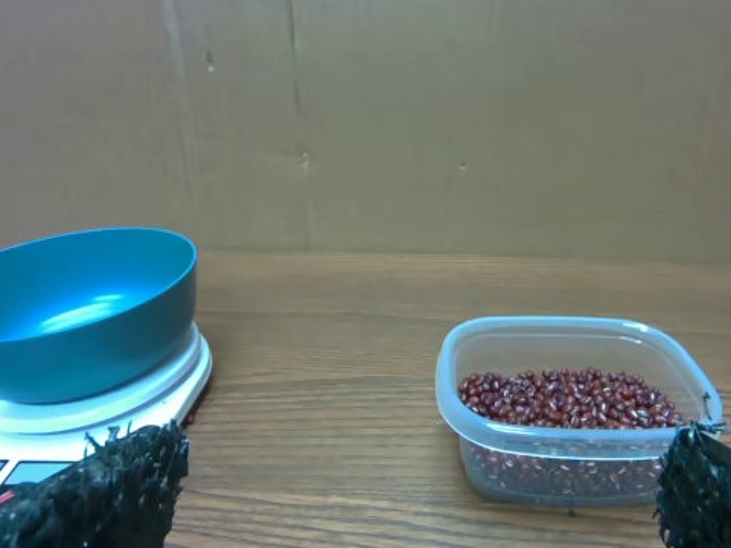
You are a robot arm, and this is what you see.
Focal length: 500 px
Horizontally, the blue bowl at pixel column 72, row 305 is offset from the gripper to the left.
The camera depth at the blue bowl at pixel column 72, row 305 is 16 inches.
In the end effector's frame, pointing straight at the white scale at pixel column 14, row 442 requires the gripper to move down.
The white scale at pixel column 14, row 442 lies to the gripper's left.
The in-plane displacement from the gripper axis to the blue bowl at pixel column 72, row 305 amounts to 12 inches left and 5 inches down.
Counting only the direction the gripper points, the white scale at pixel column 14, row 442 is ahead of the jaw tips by 6 inches.
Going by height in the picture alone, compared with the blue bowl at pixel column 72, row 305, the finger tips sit lower.
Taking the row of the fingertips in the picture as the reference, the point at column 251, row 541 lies below it.
